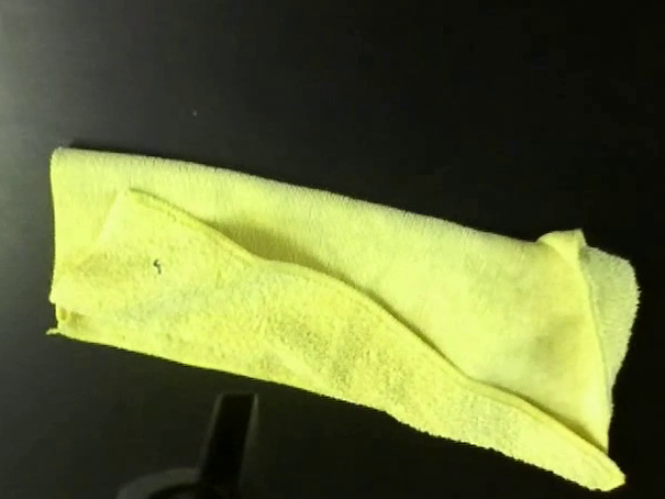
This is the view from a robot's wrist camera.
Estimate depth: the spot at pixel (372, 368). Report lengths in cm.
That's 49.0 centimeters.
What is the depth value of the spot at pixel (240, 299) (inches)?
Depth: 19.3 inches.
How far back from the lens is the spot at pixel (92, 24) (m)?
Looks like 0.447 meters.
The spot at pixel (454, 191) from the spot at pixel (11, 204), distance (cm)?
About 26.4 centimeters, straight-line.
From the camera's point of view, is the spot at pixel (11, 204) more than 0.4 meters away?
Yes.
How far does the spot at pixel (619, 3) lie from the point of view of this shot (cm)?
I'd say 42.3 centimeters.
